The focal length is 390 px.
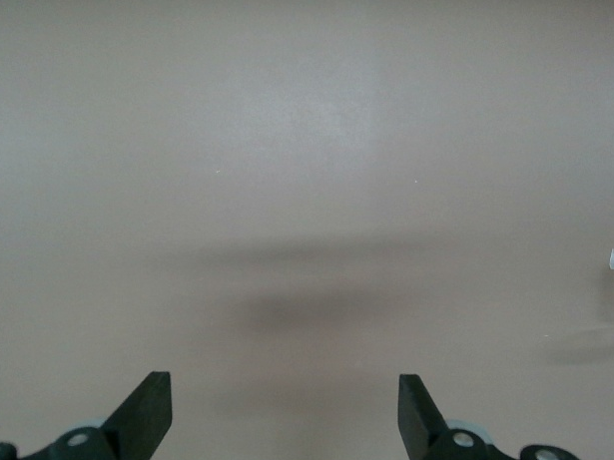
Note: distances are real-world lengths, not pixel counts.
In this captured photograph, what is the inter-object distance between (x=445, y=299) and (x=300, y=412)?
280mm

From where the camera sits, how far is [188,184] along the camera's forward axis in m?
0.539

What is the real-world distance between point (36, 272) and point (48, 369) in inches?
5.94

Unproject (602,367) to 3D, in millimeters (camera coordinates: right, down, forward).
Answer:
(449, 210, 576)

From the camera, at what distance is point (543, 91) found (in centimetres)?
51.8

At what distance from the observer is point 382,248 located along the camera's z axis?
551 millimetres

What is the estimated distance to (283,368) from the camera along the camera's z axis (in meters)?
0.579

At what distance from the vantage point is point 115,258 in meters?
0.556

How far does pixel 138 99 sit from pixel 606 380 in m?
0.798

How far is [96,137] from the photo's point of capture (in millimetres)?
531

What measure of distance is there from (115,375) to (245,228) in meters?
0.305

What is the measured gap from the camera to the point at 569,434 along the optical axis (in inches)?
23.29

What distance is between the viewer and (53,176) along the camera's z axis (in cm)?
53.9

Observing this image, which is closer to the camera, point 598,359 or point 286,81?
point 286,81

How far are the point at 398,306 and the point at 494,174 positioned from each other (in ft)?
0.756

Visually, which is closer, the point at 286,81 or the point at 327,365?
the point at 286,81

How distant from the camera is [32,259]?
55.7 cm

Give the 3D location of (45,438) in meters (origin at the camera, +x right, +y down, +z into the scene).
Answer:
(-0.407, 0.325, 0.597)

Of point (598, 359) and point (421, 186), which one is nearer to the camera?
point (421, 186)

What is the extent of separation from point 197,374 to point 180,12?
508mm

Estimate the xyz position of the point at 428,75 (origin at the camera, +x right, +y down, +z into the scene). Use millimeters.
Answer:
(163, -207, 516)
